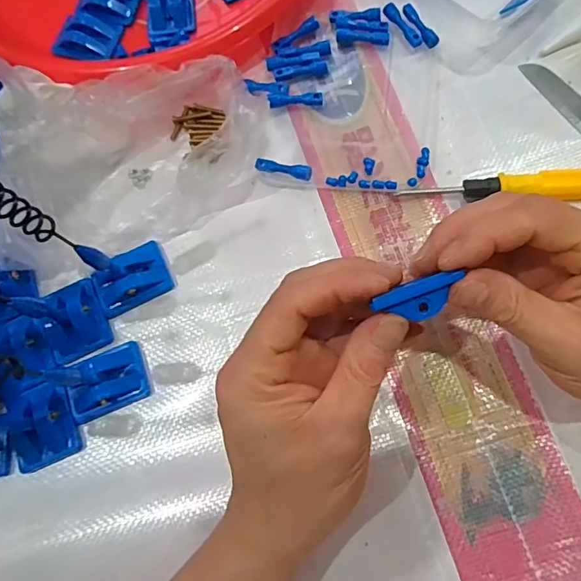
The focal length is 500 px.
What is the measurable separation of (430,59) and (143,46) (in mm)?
205

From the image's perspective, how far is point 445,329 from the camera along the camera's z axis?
0.282 metres

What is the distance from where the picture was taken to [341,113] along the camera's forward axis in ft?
1.076

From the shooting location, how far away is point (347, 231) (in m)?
0.310

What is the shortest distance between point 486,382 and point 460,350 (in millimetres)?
23

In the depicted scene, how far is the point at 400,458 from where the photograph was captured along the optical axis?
0.273 metres

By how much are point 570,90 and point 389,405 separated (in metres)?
0.237

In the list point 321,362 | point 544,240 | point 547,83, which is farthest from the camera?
point 547,83

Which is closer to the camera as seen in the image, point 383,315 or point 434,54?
point 383,315

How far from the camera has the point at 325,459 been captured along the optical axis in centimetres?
20.6

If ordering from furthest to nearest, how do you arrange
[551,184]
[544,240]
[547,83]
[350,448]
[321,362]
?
1. [547,83]
2. [551,184]
3. [321,362]
4. [350,448]
5. [544,240]

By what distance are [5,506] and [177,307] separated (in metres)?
0.136

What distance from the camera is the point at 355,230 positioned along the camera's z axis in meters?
0.309

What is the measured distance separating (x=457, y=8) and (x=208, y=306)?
274 millimetres

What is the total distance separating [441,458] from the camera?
27.0cm

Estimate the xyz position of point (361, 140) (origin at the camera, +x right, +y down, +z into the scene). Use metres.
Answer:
(0.050, -0.101, 0.321)

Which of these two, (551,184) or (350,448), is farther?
(551,184)

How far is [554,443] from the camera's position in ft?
0.848

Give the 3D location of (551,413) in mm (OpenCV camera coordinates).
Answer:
(146, 68, 262)

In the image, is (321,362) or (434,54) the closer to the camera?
(321,362)

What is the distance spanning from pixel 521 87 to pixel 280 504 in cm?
29.6

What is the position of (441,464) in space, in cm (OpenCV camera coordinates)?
(8.5, 9.5, 26.9)

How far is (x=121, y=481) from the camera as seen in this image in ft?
0.980
